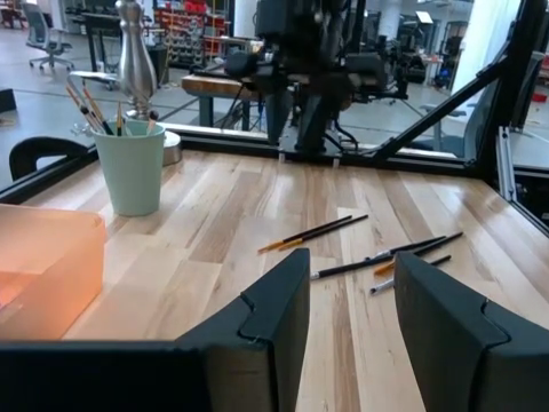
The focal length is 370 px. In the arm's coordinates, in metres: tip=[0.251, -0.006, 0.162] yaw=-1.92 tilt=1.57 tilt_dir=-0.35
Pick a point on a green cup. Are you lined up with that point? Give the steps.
Green cup: at (130, 153)
Going straight down, the gripper lands: below the picture
Error right in the picture ~ -0.231 m
Error up in the picture ~ 0.334 m
Picture right, in the arm's axes = (cos(yaw), sin(yaw)) = (cos(-1.92), sin(-1.92)) = (-0.342, -0.940)
Picture up, in the arm's axes = (-sin(yaw), cos(yaw)) = (0.940, -0.342)
Move = error right * picture right + error up * picture up = -0.231 * (-0.342, -0.940) + 0.334 * (0.940, -0.342) = (0.393, 0.103) m
Target = tip + move = (0.251, -0.006) + (0.393, 0.103) = (0.644, 0.097) m
Length of the move = sqrt(0.393**2 + 0.103**2) = 0.406 m
Lined up (within 0.02 m)? 0.406 >= 0.02, so no
